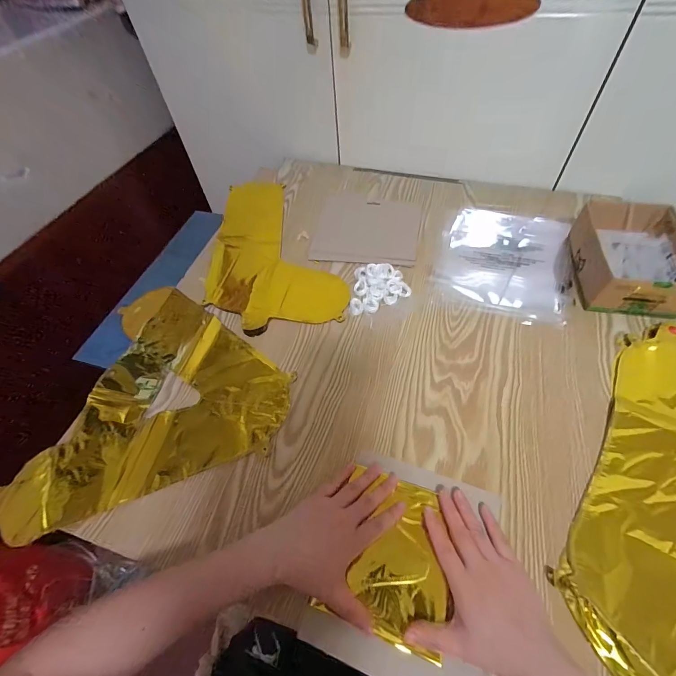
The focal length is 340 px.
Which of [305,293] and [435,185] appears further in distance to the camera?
[435,185]

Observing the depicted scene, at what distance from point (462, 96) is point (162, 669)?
1.095m

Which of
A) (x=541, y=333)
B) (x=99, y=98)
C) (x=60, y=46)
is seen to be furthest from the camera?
(x=99, y=98)

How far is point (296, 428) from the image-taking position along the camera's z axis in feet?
1.482

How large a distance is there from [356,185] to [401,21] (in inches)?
10.94

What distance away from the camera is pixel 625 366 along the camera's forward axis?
1.551ft

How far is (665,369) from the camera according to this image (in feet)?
1.509

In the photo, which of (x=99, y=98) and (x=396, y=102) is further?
(x=99, y=98)

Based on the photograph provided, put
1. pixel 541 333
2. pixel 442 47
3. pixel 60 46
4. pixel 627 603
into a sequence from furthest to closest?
pixel 60 46
pixel 442 47
pixel 541 333
pixel 627 603

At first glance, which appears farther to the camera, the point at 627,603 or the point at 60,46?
the point at 60,46

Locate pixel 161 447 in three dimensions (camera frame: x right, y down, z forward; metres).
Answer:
(-0.229, 0.142, 0.446)

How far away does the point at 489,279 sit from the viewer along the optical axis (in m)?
0.580

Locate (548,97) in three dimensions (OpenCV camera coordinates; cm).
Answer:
(38.5, -44.1, 62.9)

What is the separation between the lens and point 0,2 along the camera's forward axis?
1097 mm

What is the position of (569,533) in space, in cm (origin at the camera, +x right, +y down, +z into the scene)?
(24.6, 20.8, 36.5)

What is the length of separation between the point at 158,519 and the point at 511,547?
39.4cm

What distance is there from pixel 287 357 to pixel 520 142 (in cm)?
63.9

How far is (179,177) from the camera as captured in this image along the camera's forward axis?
3.496ft

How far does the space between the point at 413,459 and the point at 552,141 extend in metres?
0.675

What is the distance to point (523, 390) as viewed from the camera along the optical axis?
1.522ft

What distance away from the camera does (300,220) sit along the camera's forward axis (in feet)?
2.345

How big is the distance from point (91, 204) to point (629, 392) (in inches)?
46.38

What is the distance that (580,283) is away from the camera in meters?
0.554
